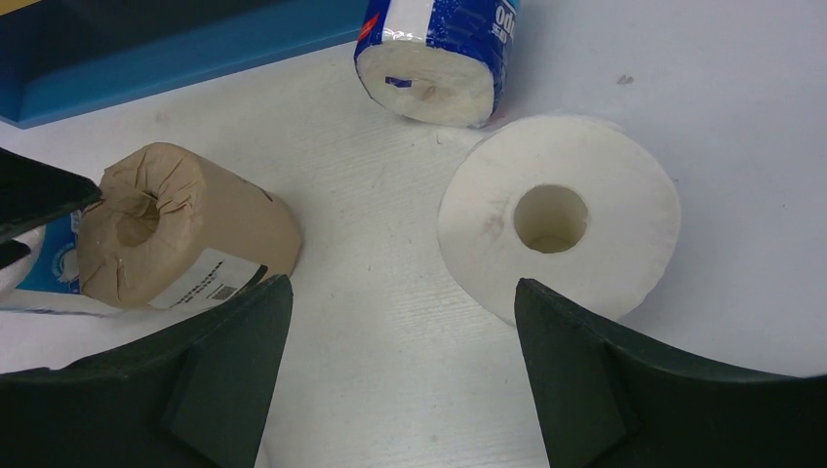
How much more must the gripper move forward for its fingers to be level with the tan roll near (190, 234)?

8.1 cm

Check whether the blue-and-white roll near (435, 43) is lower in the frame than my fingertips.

No

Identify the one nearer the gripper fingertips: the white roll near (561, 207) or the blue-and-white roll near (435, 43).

The white roll

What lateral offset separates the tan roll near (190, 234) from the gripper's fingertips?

Left: 12.9 cm

